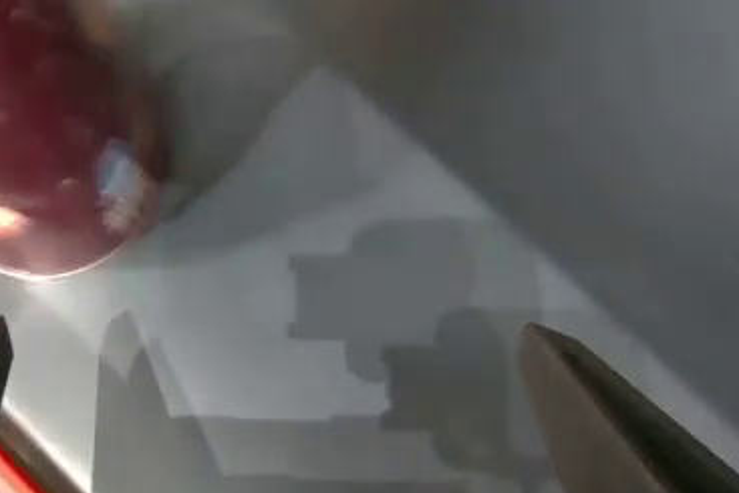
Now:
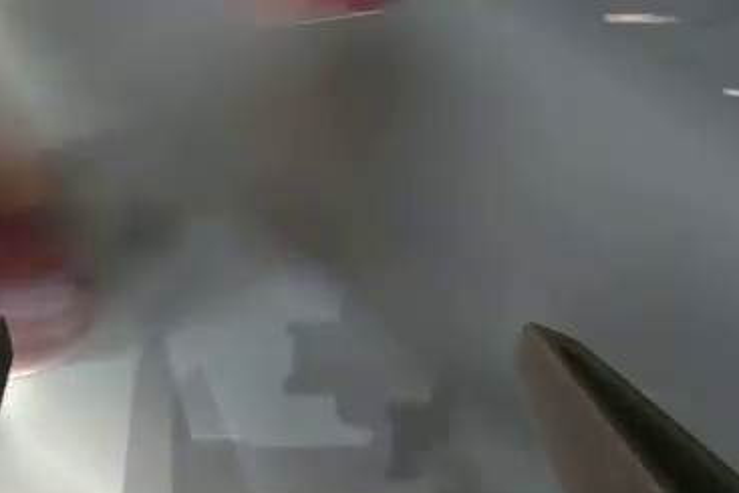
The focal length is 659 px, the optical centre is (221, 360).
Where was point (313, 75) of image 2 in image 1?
out of view
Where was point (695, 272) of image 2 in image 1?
out of view
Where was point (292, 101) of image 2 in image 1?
out of view
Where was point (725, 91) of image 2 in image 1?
out of view
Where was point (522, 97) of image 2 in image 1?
out of view
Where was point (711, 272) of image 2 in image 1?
out of view
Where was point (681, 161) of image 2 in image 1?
out of view
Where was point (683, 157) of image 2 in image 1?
out of view
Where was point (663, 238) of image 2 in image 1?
out of view
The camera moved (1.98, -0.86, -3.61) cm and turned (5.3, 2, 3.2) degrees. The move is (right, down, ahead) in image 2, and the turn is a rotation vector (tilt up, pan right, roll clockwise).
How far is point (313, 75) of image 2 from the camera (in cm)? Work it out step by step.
Match in image 1: out of view, so can't triangulate
Depth ≈ 28.4 cm
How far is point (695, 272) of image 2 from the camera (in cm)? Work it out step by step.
Match in image 1: out of view, so can't triangulate
Depth ≈ 26.5 cm
